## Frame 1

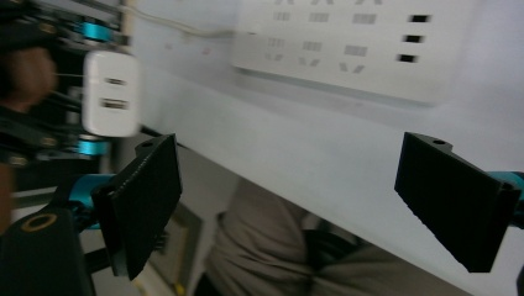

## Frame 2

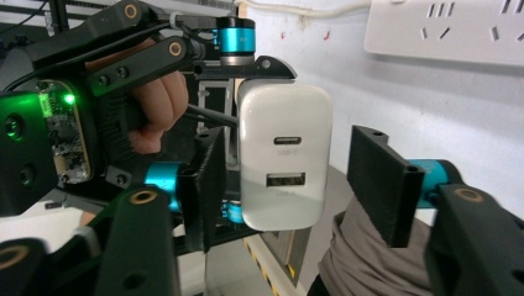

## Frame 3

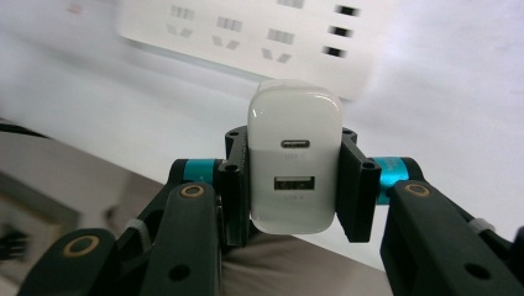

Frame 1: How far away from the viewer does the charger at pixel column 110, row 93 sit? Roughly 15.8 cm.
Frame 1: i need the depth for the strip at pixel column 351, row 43 Roughly 22.2 cm.
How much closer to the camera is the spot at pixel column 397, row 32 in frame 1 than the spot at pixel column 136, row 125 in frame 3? 7.6 cm.
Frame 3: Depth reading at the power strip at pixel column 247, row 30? Roughly 20.2 cm.
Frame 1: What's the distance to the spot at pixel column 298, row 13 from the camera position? Roughly 25.2 cm.
